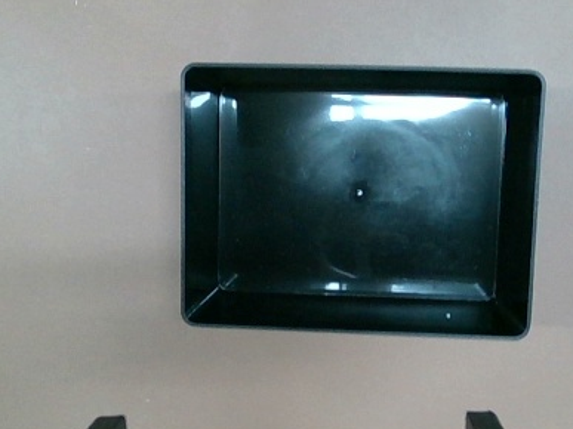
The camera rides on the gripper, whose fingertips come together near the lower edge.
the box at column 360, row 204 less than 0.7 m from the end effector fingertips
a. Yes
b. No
a.
